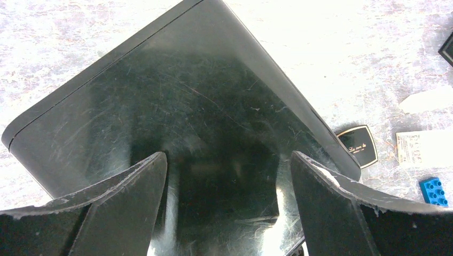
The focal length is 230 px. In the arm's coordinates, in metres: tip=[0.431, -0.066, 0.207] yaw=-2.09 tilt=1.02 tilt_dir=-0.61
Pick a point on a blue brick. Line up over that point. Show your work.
Blue brick: at (433, 192)
Going straight down, the gripper lands at: (224, 157)
Offset right in the picture ≈ 0.380 m
Offset up in the picture ≈ -0.060 m
Picture right, in the arm's axes = (cos(yaw), sin(yaw)) = (cos(-2.09), sin(-2.09)) = (-0.496, -0.868)
Picture up, in the arm's axes = (-sin(yaw), cos(yaw)) = (0.868, -0.496)
Move = offset right × picture right + offset up × picture up = 0.380 × (-0.496, -0.868) + (-0.060) × (0.868, -0.496) = (-0.241, -0.300) m
Target = tip + move = (0.431, -0.066) + (-0.241, -0.300) = (0.190, -0.366) m
Length of the move = √((-0.241)² + (-0.300)²) = 0.385 m
Lined up before the move (within 0.02 m)? 0.385 ≥ 0.02, so no
